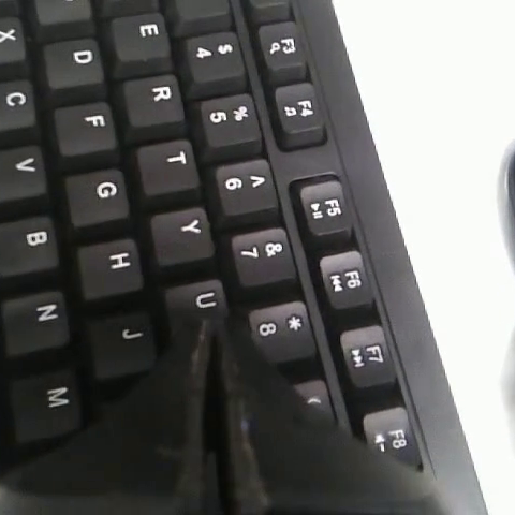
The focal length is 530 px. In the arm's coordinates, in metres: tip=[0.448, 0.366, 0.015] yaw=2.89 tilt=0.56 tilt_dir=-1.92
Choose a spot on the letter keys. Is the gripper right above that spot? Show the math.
Letter keys: pixel (112, 193)
Where the gripper would land: (211, 383)
Error right in the picture: about -0.025 m
Error up in the picture: about 0.046 m
Picture right, in the arm's axes = (cos(yaw), sin(yaw)) = (cos(2.89), sin(2.89)) = (-0.969, 0.249)
Picture up, in the arm's axes = (-sin(yaw), cos(yaw)) = (-0.249, -0.969)
Move = error right * picture right + error up * picture up = -0.025 * (-0.969, 0.249) + 0.046 * (-0.249, -0.969) = (0.013, -0.051) m
Goal = tip + move = (0.448, 0.366) + (0.013, -0.051) = (0.461, 0.315) m
Length of the move = sqrt(0.013^2 + (-0.051)^2) = 0.053 m
Lined up (within 0.02 m)? 0.053 >= 0.02, so no
